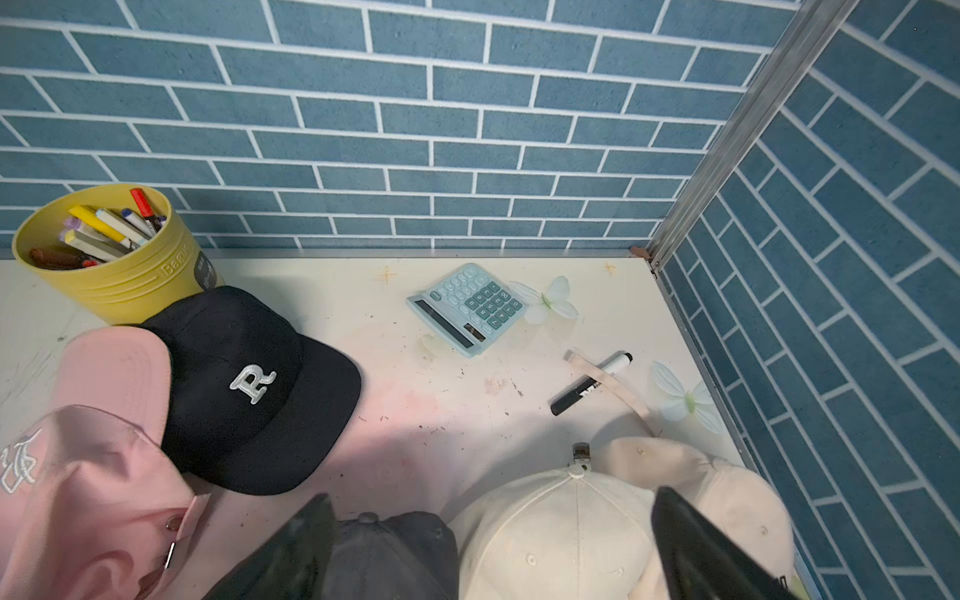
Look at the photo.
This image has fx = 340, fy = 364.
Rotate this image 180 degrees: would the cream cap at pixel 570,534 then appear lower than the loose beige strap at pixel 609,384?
No.
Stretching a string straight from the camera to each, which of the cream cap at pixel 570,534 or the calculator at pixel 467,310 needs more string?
The calculator.
